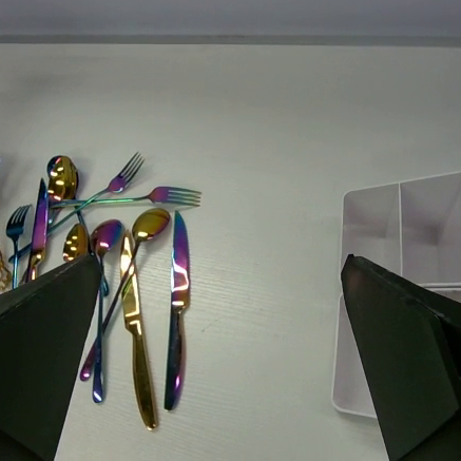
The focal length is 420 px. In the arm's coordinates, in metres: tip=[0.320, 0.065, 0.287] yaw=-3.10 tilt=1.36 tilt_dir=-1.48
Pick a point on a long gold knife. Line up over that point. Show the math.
Long gold knife: pixel (131, 292)
Spot straight below the gripper: (281, 368)
Error right in the picture ≈ -0.159 m
Error up in the picture ≈ 0.082 m
Picture right, in the arm's axes = (cos(yaw), sin(yaw)) = (cos(-3.10), sin(-3.10)) = (-0.999, -0.042)
Picture up, in the arm's axes = (-sin(yaw), cos(yaw)) = (0.042, -0.999)
Move = error right · picture right + error up · picture up = -0.159 · (-0.999, -0.042) + 0.082 · (0.042, -0.999) = (0.162, -0.075) m
New position = tip + move = (0.320, 0.065) + (0.162, -0.075) = (0.482, -0.010) m
Length of the move = √(0.162² + (-0.075)²) = 0.179 m
Lined up before the move (within 0.02 m)? 0.179 ≥ 0.02, so no
